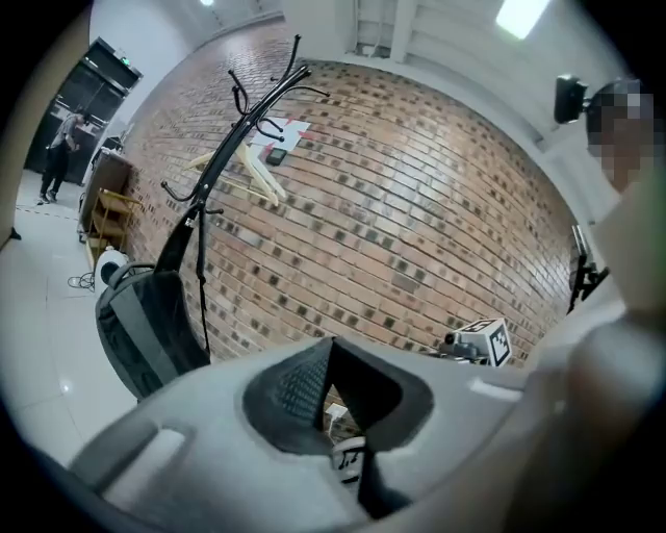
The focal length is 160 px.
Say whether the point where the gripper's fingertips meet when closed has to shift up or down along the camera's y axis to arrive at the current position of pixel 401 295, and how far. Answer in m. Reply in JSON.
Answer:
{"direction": "down", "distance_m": 0.075}

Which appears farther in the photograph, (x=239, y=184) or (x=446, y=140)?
(x=446, y=140)

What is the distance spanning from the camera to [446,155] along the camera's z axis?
61.5 centimetres

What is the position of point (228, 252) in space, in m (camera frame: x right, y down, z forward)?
(-0.521, -0.060, 0.692)

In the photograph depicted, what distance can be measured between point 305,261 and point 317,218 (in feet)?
0.643

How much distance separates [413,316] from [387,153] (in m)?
0.765

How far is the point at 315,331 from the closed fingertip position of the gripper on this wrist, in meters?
0.593

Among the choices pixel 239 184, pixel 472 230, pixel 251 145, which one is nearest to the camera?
pixel 239 184

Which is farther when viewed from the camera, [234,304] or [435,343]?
[234,304]

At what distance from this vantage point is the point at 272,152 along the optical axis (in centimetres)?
67.8

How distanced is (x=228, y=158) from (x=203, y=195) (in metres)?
0.145

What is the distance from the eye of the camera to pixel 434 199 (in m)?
0.619

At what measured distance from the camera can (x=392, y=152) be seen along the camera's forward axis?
0.638 metres

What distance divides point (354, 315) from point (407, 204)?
1.758 ft

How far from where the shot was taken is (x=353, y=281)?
0.640 m

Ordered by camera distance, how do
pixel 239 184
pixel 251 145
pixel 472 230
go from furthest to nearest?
pixel 251 145, pixel 472 230, pixel 239 184

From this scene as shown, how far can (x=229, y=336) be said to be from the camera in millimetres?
681

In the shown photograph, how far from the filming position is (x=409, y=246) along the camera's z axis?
0.625 m

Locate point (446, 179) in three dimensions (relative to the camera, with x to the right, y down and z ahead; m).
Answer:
(0.553, -0.417, 0.614)

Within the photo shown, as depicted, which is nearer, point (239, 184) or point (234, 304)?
point (239, 184)

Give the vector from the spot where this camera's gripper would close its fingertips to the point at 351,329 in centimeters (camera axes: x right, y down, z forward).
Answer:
(6.6, 22.2, 52.5)

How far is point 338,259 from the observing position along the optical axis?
64.7 centimetres

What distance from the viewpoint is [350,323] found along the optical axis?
636mm

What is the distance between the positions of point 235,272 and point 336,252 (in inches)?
19.45

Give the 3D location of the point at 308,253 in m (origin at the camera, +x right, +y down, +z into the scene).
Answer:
(-0.107, -0.047, 0.658)

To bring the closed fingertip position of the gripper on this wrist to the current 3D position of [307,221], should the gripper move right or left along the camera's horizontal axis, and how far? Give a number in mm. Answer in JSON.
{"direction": "left", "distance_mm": 122}

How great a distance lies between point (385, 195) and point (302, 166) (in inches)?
16.31
